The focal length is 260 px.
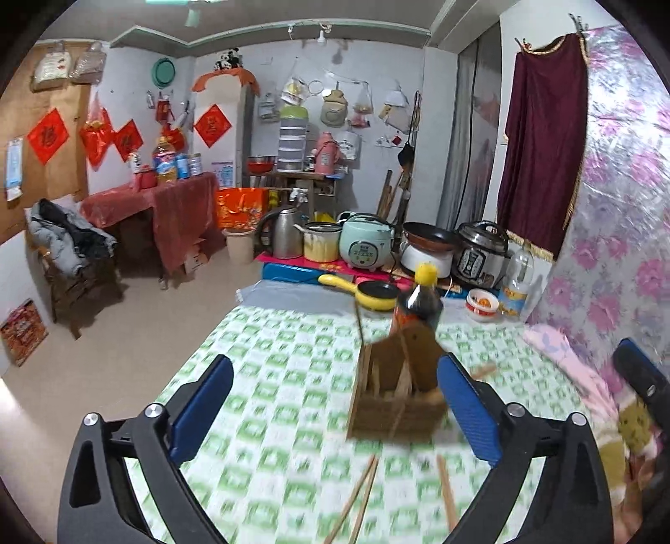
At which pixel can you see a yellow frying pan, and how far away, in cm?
[369, 293], 80.4 cm

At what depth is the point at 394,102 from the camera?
1.91 metres

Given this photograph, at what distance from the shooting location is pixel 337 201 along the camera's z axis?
2476 mm

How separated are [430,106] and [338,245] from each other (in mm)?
1774

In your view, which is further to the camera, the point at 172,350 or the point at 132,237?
the point at 132,237

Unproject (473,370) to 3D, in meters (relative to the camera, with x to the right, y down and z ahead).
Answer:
(0.331, 0.205, 0.534)

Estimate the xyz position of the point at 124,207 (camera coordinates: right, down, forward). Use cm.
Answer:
(-134.3, -49.3, 116.7)

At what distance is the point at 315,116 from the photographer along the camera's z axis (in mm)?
2066

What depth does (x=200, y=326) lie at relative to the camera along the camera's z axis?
4.431 ft

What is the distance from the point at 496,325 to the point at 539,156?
73.9cm

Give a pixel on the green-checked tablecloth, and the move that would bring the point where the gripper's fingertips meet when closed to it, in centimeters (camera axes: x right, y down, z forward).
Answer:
[277, 368], offset (-12.2, 13.7, 37.2)

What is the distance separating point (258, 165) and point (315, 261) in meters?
1.31

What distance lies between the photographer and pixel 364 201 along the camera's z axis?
2469 millimetres

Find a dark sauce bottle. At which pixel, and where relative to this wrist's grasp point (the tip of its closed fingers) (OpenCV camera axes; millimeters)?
(419, 302), offset (120, -10, 228)

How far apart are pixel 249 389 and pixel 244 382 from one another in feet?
0.07

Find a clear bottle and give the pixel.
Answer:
(517,285)

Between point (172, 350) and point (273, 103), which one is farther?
point (273, 103)

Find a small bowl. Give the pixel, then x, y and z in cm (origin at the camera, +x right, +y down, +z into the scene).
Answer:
(485,304), at (51.1, 6.4, 78.0)

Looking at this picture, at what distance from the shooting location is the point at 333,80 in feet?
6.19

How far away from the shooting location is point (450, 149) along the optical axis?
1.94 m

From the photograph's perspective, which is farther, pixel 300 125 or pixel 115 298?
pixel 300 125

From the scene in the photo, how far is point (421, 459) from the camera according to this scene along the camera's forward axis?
328mm

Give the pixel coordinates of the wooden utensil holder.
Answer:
(396,391)
